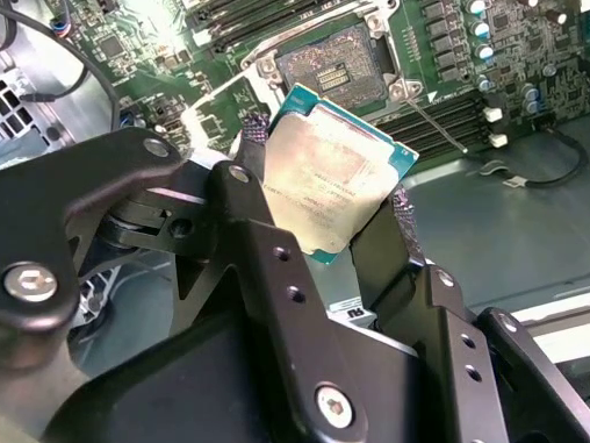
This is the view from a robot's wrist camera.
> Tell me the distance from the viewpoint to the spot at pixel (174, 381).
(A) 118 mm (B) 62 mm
(B)
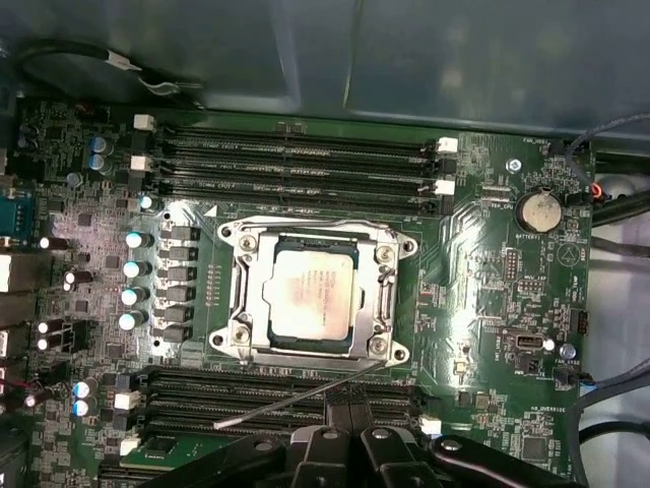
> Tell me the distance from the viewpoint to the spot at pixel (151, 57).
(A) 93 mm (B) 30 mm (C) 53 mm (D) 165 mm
(D)
